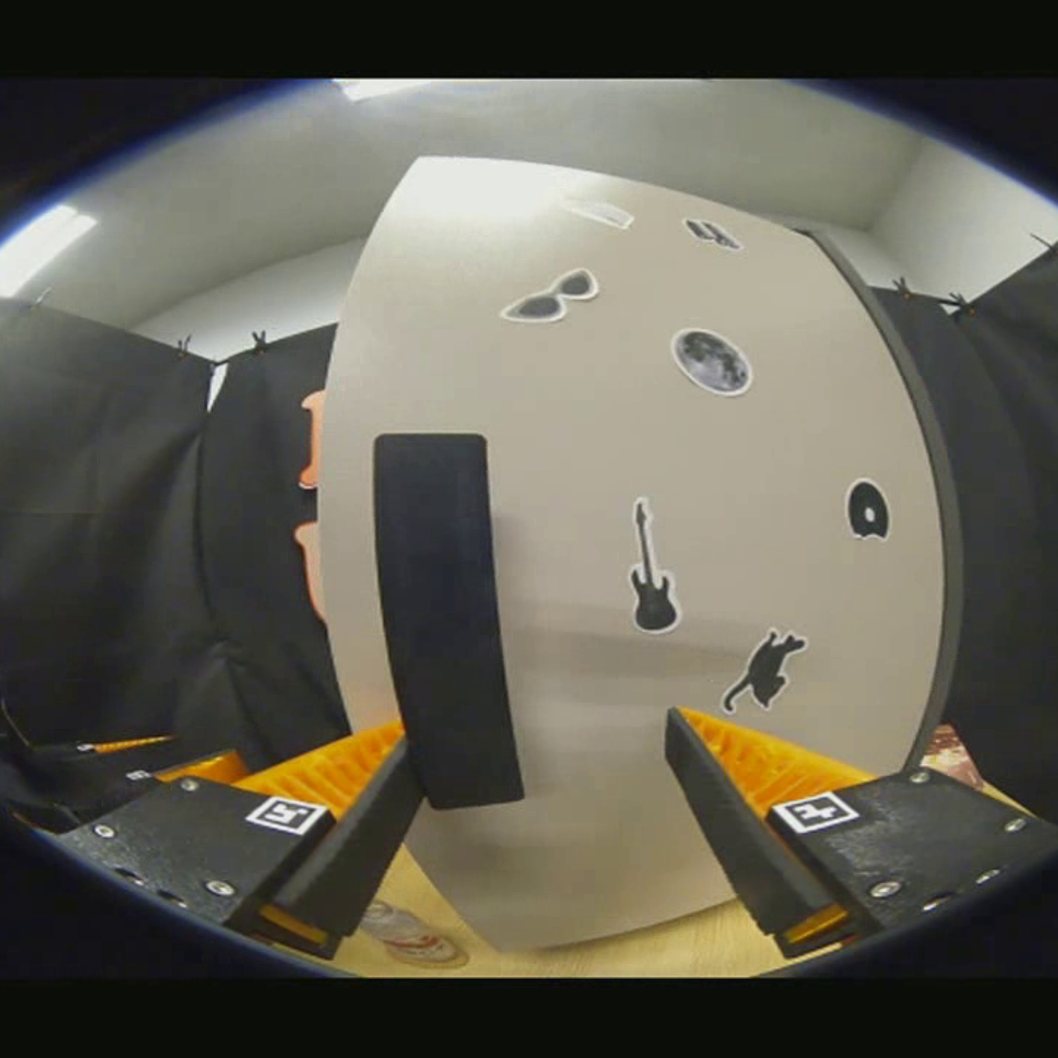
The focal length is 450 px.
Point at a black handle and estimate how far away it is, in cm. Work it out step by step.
Location: (443, 617)
Endpoints: (383, 626), (499, 613)
Apparent span = sqrt((499 - 383)^2 + (626 - 613)^2) = 117 px
Physical span: about 3.3 cm
Depth = focal length * physical span / apparent span = 450 * 3.3 / 117 = 12.7 cm
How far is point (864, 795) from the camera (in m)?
0.062
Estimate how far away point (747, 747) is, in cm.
11.2
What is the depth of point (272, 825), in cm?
5.9
